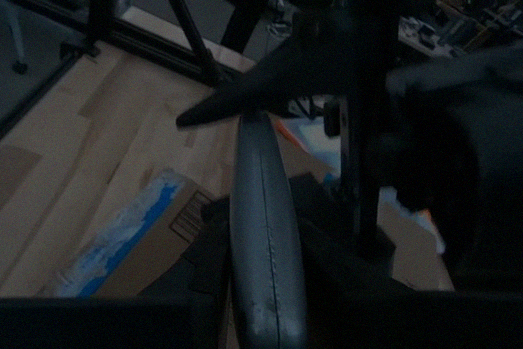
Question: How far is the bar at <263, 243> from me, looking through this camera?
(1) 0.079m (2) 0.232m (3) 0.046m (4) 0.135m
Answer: 1

